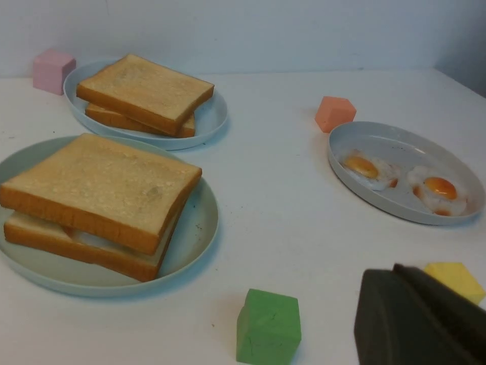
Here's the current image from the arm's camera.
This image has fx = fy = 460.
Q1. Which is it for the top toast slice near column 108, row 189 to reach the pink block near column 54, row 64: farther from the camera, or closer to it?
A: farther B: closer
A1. A

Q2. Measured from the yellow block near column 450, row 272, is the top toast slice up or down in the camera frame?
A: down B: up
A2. B

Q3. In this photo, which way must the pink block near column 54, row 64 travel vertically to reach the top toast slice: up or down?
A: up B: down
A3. B

